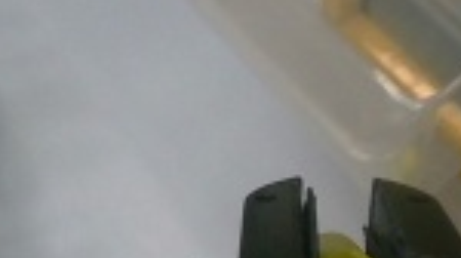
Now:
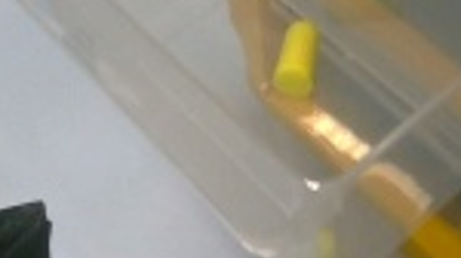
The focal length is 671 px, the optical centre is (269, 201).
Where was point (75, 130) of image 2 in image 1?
[156, 59]
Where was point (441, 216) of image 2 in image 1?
out of view
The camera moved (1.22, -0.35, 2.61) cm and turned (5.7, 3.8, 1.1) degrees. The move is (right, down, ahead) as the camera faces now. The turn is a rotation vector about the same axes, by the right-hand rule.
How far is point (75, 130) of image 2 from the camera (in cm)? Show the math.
Same point in image 1: (156, 59)
Lens distortion: small
Corrected for the turn = (156, 59) rotated by (-5.7, -3.8, -1.1) degrees = (110, 129)
Disparity in x = 110 - 75 = 35 px
Pixels from centre = 110 - 269 = -159 px
Depth = (focal length * move right - pixels from centre * move ahead) / disparity = (671 * 1.22 - (-159) * 2.61) / 35 = (818.62 - (-414.99)) / 35 = 1233.61 / 35 = 35.2 cm
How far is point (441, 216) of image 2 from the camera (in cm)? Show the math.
Same point in image 1: out of view, so can't triangulate
Depth by eye: about 28.8 cm
